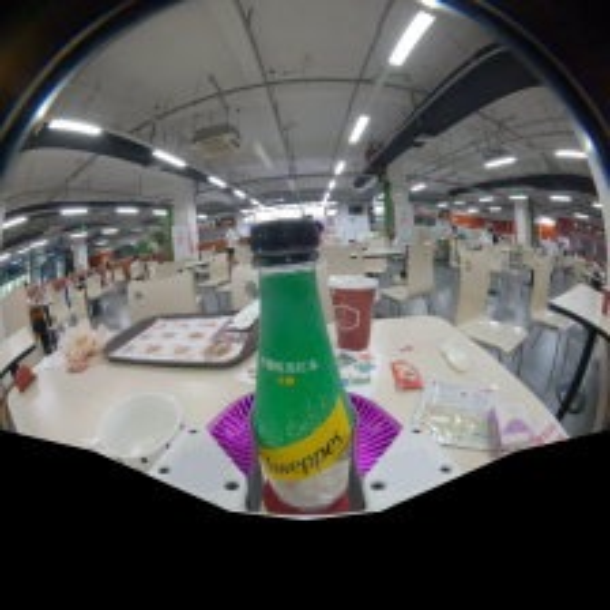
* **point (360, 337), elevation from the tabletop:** 2.6 cm.
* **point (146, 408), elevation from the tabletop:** 6.8 cm.
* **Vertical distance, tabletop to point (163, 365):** 0.0 cm.
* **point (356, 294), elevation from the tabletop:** 10.6 cm.
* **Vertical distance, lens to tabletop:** 21.2 cm.
